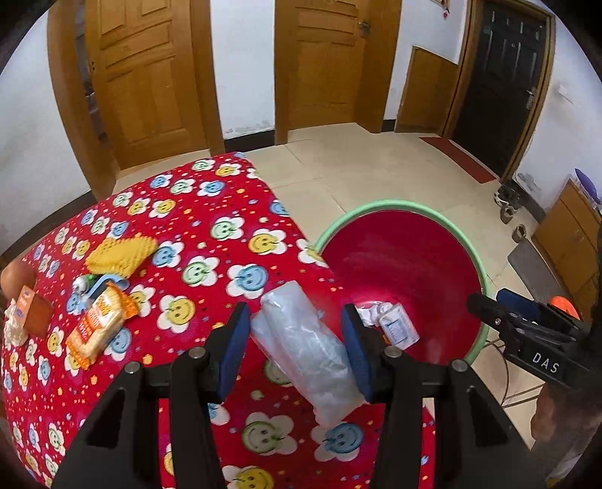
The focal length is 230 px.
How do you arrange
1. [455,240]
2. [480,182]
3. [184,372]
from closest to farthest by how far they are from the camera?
[184,372]
[455,240]
[480,182]

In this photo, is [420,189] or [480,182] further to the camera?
[480,182]

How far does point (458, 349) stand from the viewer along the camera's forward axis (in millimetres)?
219

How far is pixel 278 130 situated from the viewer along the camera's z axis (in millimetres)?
1423

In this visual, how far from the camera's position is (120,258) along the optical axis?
18.2 cm

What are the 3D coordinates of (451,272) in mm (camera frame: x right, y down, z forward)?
(228, 35, 288)

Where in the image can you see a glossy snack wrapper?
[99, 324]

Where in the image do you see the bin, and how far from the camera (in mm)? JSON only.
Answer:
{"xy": [391, 205], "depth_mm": 293}

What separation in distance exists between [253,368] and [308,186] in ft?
3.730

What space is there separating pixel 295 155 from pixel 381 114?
90.7 cm

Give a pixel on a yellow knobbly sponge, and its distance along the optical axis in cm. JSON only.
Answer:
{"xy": [120, 254], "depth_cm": 18.7}

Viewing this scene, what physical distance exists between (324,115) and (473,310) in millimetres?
1942

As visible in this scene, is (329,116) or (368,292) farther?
(329,116)

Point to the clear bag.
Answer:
(301, 346)

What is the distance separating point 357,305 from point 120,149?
1.846 m

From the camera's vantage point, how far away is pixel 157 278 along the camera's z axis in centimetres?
20.0

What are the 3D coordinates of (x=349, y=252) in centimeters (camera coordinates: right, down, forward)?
(7.7, 0.5, 34.1)

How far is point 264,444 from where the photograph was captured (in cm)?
11.7

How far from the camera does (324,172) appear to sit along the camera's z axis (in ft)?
4.248

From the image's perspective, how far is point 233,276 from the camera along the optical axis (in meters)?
0.206

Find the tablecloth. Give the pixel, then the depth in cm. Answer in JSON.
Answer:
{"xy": [210, 233], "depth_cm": 24.0}

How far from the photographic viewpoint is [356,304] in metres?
0.448
